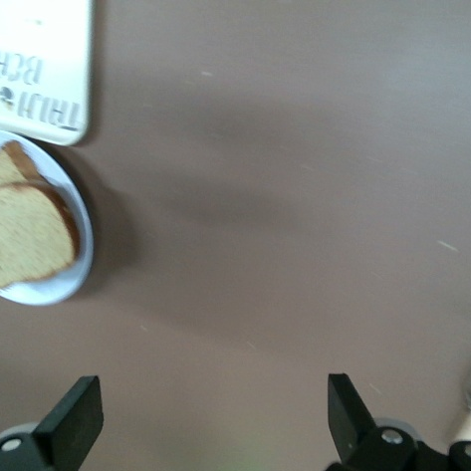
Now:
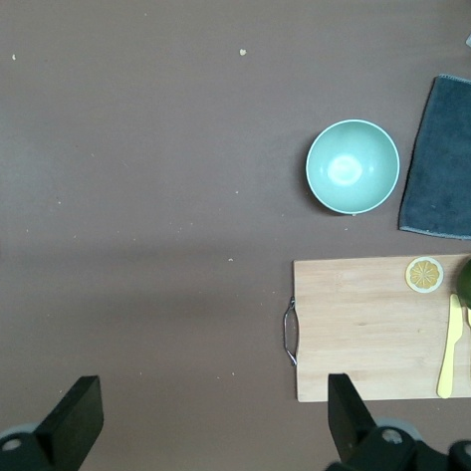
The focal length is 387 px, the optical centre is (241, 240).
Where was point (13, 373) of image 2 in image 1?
[91, 289]
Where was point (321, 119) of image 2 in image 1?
out of view
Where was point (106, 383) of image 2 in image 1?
[203, 340]
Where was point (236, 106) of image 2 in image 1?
out of view
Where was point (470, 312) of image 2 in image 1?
out of view
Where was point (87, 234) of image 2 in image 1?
[236, 137]
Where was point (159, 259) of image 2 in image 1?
[336, 208]
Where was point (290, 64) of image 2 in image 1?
out of view
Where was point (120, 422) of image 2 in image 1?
[208, 386]
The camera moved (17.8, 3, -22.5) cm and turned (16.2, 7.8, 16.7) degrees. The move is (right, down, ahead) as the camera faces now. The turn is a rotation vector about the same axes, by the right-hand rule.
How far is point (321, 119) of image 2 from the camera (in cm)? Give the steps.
Match in image 1: out of view, so can't triangulate
Estimated depth ≈ 59.1 cm
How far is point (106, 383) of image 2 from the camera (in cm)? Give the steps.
Match in image 1: (203, 340)
Lens distortion: small
Corrected for the turn = (203, 340) rotated by (-16.2, -7.8, -16.7) degrees = (193, 488)
Shift in y = 488 − 383 = 105 px
Pixels from centre = 488 − 240 = 248 px
Depth = (focal length × move down − pixels from centre × move ahead) ÷ shift = (387 × 3 − 248 × (-22.5)) ÷ 105 = (1161 − (-5580)) ÷ 105 = 6741 ÷ 105 = 64.2 cm
